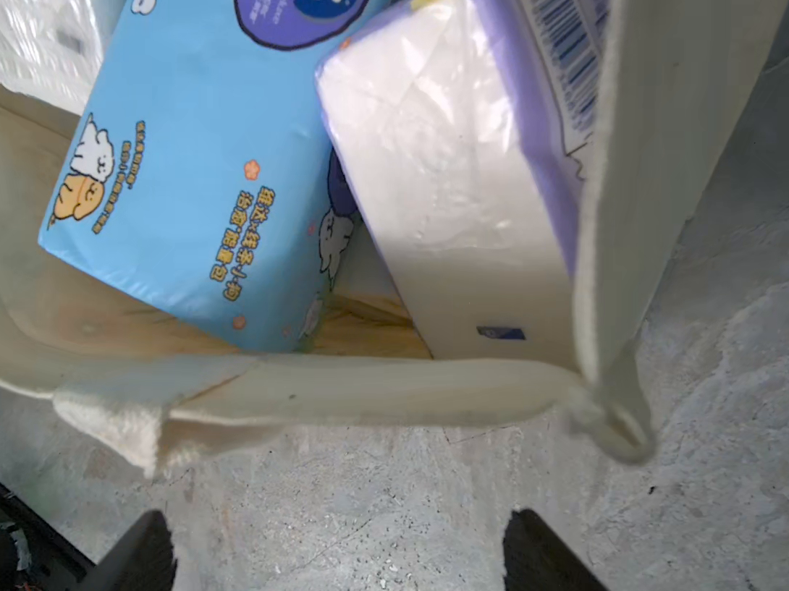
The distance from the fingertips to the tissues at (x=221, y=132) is 11.5 cm.
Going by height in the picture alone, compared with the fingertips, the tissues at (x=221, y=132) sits higher.
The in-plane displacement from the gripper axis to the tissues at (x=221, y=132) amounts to 3.5 cm to the left and 5.2 cm up.
